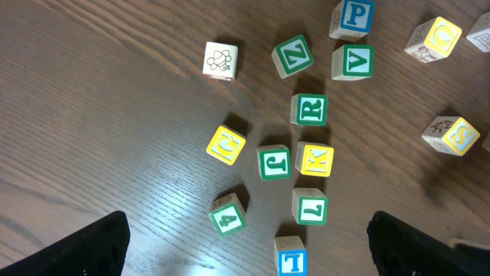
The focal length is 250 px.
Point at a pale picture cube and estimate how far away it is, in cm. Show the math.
Position in the image: (220, 53)
Edge pixels: (217, 79), (223, 43)
Apparent size = sqrt((223 - 217)^2 + (79 - 43)^2) = 36 px
Physical size: about 3.4 cm
Depth = focal length * physical size / apparent size = 250 * 3.4 / 36 = 23.6 cm
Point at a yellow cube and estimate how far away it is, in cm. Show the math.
Position in the image: (227, 142)
Edge pixels: (218, 159), (234, 131)
Apparent size = sqrt((234 - 218)^2 + (159 - 131)^2) = 32 px
Physical size: about 3.2 cm
Depth = focal length * physical size / apparent size = 250 * 3.2 / 32 = 25.0 cm
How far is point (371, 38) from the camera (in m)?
0.27
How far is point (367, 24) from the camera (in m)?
0.24
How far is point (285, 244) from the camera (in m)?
0.27
